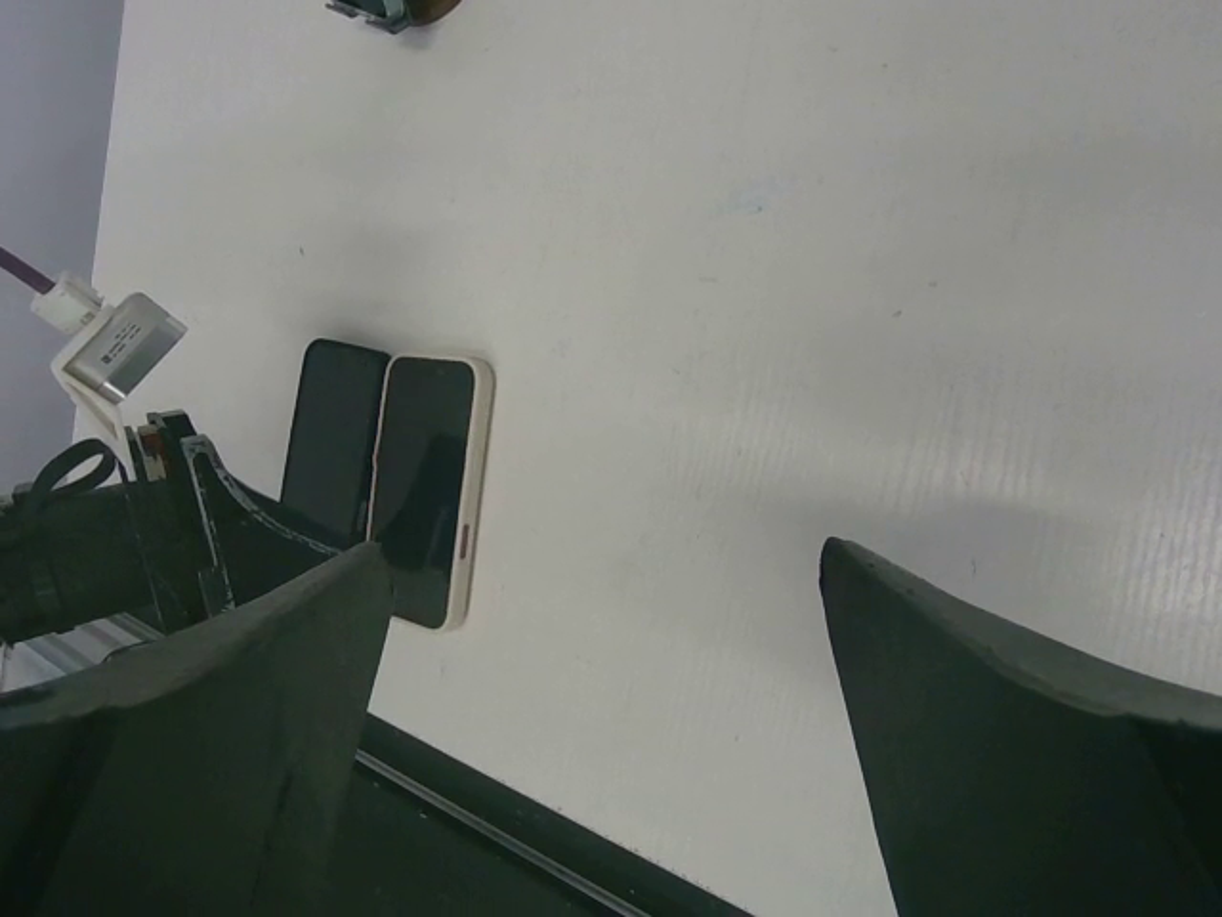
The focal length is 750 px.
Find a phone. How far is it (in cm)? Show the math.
Location: (434, 421)
Endpoints: (410, 620), (441, 358)
Span in the image = √((441 - 410)² + (620 - 358)²) = 264 px
True span ≈ 14.6 cm
Depth = focal length · true span / span in the image = 750 · 14.6 / 264 = 41.5 cm
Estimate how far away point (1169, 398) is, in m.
0.24
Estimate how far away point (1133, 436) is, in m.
0.25
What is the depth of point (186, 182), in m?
0.57
